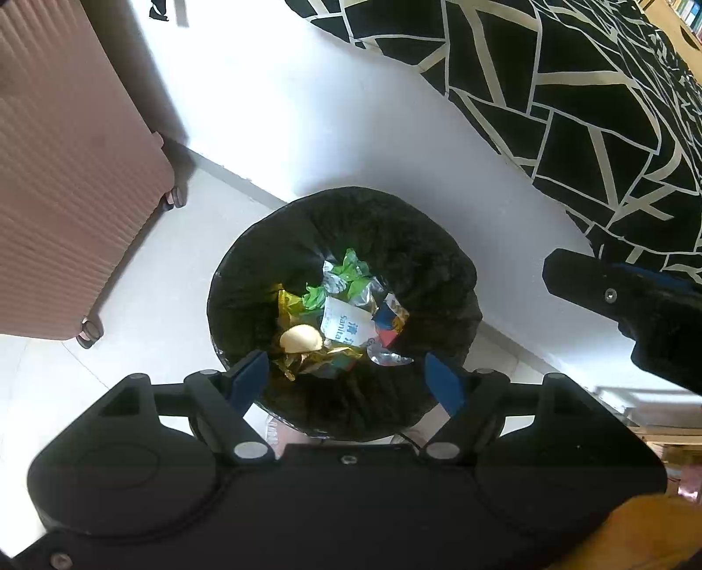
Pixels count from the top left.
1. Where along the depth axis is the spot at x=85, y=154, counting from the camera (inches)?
It's roughly 14.8 inches from the lens.
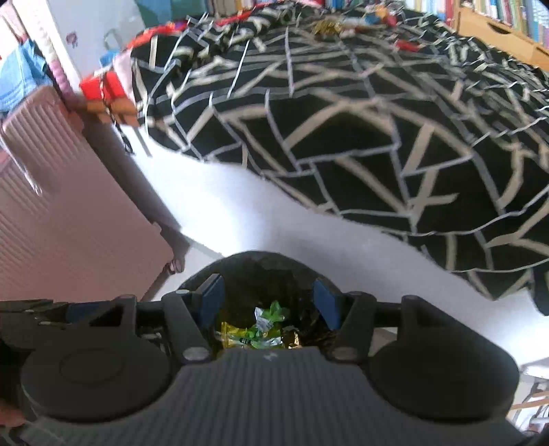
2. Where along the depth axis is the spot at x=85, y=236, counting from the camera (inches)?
It's roughly 21.2 inches from the lens.
